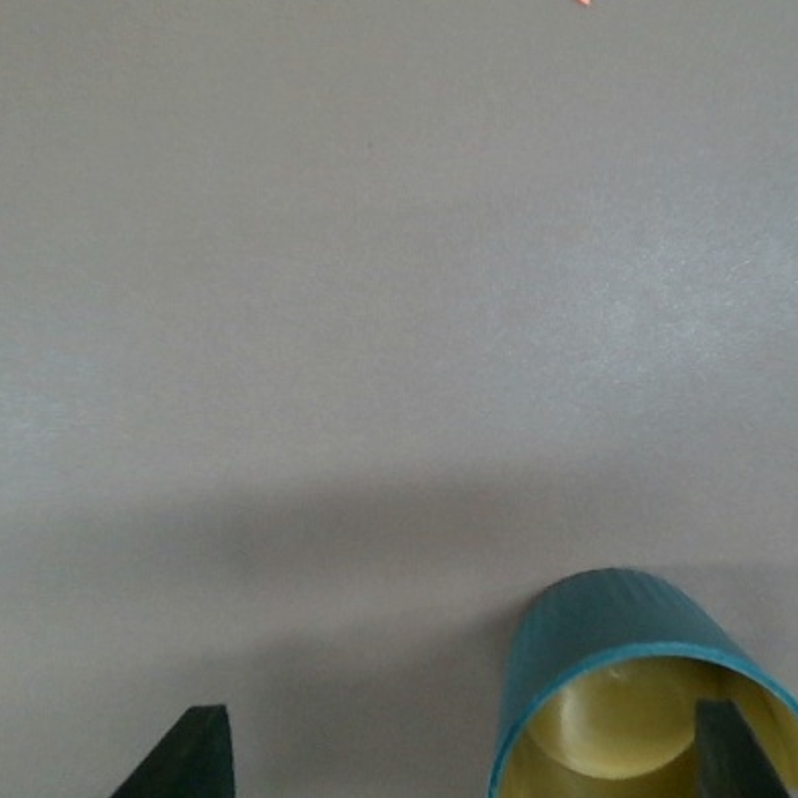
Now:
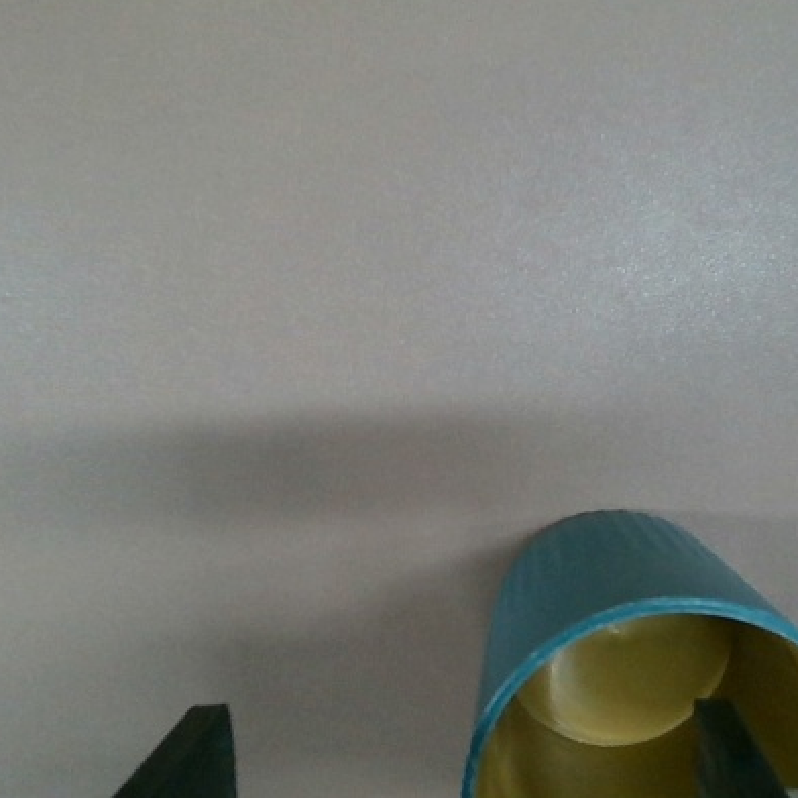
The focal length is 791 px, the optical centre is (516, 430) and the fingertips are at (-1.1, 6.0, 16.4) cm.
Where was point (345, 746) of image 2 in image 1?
[377, 788]
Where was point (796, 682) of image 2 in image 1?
[763, 710]
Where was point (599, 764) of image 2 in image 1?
[607, 794]
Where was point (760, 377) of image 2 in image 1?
[721, 443]
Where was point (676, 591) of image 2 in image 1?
[665, 636]
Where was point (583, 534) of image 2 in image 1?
[580, 589]
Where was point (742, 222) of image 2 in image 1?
[693, 315]
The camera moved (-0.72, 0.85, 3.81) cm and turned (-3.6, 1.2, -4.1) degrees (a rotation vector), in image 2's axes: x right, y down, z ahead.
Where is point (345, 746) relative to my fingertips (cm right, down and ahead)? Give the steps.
Match in image 1: (377, 788)
Lens distortion: small, but the point shifts too little to triangulate reliably
Depth by eye: about 24.2 cm
Right of the camera = (x - centre x) * depth / focal length = (345 - 516) * 24.2 / 791 = -5.2 cm
Down from the camera = (y - centre y) * depth / focal length = (746 - 430) * 24.2 / 791 = 9.7 cm
From the fingertips = (right, down, depth) - fingertips = (-5.2, 9.7, 24.2) - (-1.1, 6.0, 16.4) = (-4.1, 3.7, 7.8) cm
Between the fingers? no
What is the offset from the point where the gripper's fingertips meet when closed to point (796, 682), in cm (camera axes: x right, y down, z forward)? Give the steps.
Match in image 1: (763, 710)
Lens distortion: small
Corrected for the turn = (763, 710) rotated by (3.6, -1.2, 4.1) degrees = (722, 670)
Disparity in x = 722 - 796 = -74 px
Pixels from centre = 722 - 516 = 206 px
Depth = (focal length * move right - pixels from centre * move ahead) / disparity = (791 * (-0.72) - 206 * 3.81) / (-74) = (-569.52 - 784.86) / (-74) = -1354.38 / (-74) = 18.3 cm
Right of the camera = (x - centre x) * depth / focal length = (796 - 516) * 18.3 / 791 = 6.5 cm
Down from the camera = (y - centre y) * depth / focal length = (682 - 430) * 18.3 / 791 = 5.8 cm
From the fingertips = (right, down, depth) - fingertips = (6.5, 5.8, 18.3) - (-1.1, 6.0, 16.4) = (7.6, -0.2, 1.9) cm
Between the fingers? no
